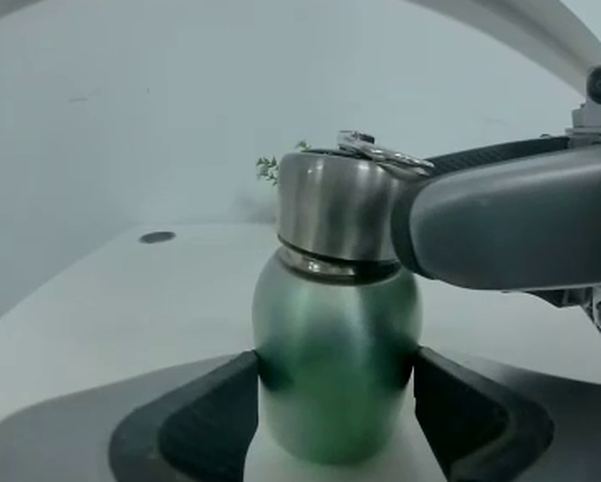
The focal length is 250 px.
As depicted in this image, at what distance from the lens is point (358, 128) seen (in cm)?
52.2

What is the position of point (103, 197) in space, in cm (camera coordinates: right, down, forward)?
(-44.8, -9.2, 49.7)

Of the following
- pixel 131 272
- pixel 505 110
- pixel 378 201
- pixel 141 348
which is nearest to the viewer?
pixel 378 201

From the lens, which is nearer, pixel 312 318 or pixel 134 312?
pixel 312 318

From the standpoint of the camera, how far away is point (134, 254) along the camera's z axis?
369 mm

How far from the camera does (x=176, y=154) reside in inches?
19.44

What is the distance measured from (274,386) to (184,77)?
58.1 centimetres

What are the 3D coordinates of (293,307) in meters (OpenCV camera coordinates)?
(-0.002, 0.020, 0.073)

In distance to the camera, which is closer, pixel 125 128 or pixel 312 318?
pixel 312 318

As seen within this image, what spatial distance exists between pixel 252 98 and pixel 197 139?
0.468ft

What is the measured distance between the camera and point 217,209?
53.8 centimetres

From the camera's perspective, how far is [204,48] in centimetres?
43.2

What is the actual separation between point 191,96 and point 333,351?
56.5 cm

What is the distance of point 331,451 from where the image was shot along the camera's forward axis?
0.283 feet

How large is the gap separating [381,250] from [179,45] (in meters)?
0.61

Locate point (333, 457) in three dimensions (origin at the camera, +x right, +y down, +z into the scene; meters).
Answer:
(0.011, 0.094, 0.088)

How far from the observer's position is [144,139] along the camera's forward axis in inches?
18.69

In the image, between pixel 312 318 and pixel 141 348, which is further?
pixel 141 348

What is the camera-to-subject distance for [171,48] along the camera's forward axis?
1.384 feet

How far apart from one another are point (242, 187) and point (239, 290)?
0.991ft

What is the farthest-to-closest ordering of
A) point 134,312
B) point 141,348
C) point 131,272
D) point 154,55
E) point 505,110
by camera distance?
point 505,110 > point 154,55 > point 131,272 > point 134,312 > point 141,348

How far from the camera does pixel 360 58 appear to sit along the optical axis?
0.47m

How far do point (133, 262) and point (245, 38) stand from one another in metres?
0.48
